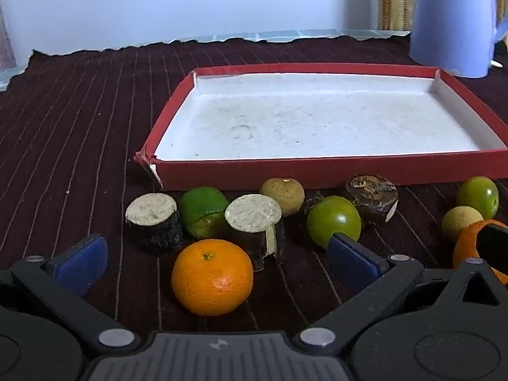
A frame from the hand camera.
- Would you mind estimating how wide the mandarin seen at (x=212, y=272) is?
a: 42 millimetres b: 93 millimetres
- a
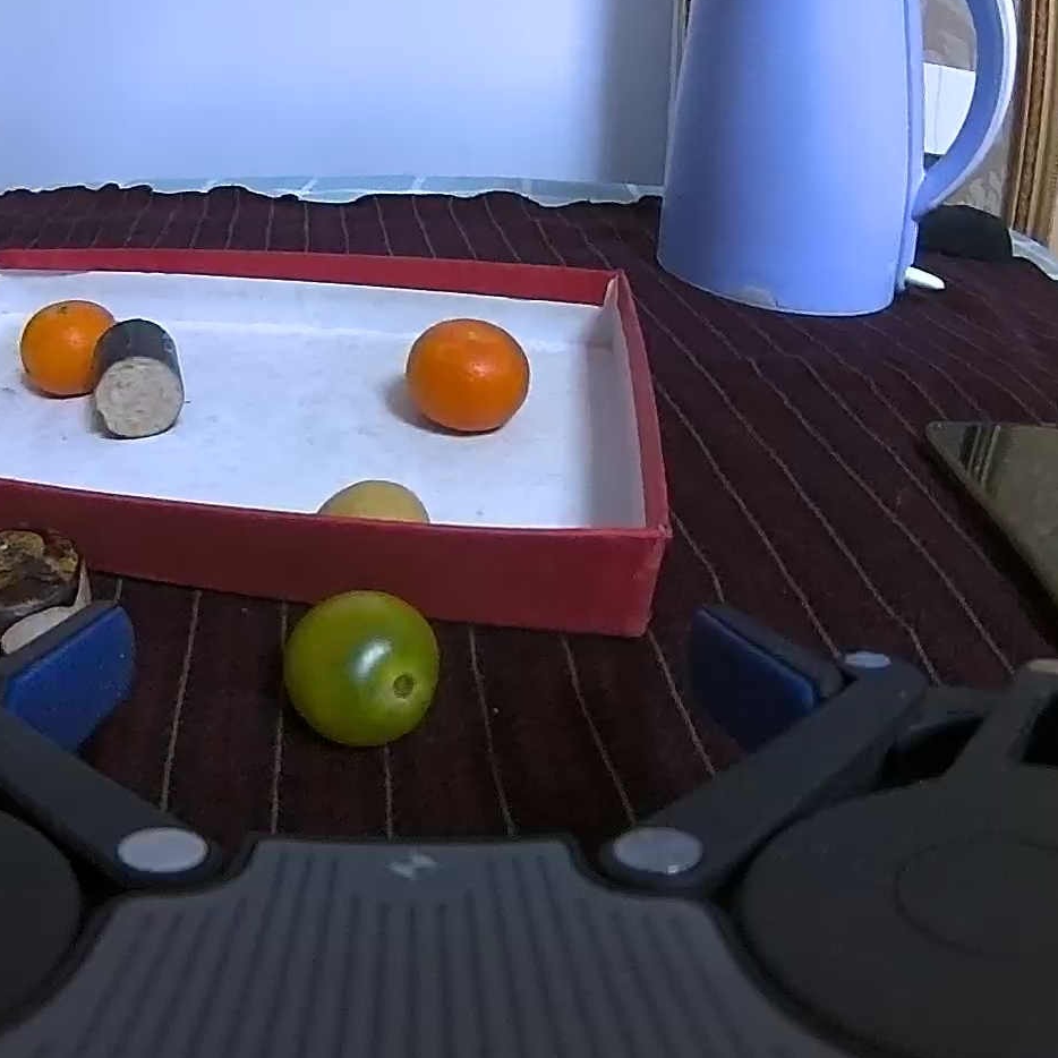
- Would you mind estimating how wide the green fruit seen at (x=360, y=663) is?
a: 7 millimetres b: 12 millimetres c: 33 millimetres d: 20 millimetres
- c
